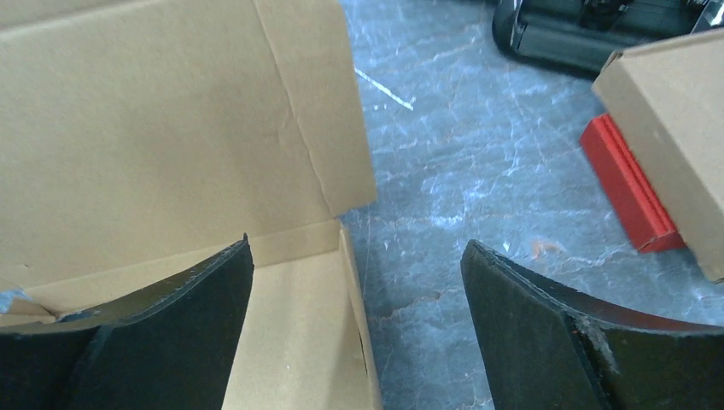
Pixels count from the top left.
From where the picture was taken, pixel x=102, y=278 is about 214 mm away.
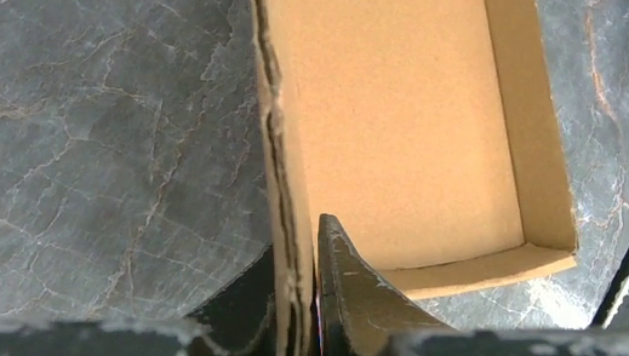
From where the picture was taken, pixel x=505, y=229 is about 281 mm away.
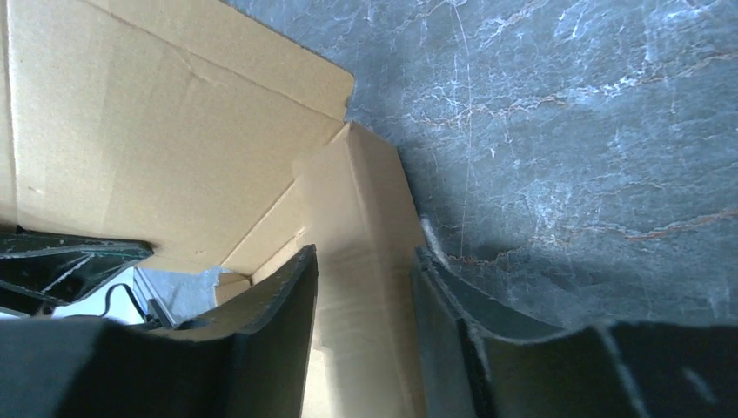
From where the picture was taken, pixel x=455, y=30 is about 166 mm away.
